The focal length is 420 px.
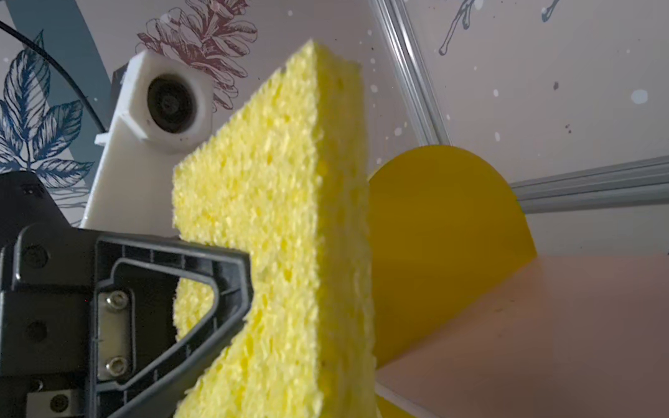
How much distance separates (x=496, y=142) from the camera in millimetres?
684

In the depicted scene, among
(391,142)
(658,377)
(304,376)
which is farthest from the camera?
(391,142)

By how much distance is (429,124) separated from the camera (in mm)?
773

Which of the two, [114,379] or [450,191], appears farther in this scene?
[450,191]

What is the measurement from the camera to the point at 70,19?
61.6 cm

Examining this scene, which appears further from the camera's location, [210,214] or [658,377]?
[658,377]

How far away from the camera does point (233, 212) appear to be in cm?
11.0

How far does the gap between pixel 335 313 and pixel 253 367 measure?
0.03 meters

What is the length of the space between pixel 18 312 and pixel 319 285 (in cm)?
11.8

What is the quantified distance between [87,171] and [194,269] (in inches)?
23.13

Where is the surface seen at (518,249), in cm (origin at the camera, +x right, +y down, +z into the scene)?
(16.4, 3.7, 38.7)

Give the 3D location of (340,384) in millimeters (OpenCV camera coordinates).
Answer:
(1, 31, 75)

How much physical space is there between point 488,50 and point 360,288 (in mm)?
642

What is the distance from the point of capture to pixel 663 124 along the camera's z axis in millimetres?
485

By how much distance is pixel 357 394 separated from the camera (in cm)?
7.6

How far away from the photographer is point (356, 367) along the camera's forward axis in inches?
3.05

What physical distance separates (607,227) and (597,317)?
14.54 inches

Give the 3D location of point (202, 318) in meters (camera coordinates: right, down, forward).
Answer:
(-0.036, 0.029, 0.111)

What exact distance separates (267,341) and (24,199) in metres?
0.19

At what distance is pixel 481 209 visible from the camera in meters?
0.37

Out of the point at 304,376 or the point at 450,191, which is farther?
the point at 450,191

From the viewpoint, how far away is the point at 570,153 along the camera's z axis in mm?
587

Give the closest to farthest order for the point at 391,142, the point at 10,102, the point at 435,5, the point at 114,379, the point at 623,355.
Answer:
the point at 114,379
the point at 623,355
the point at 10,102
the point at 435,5
the point at 391,142
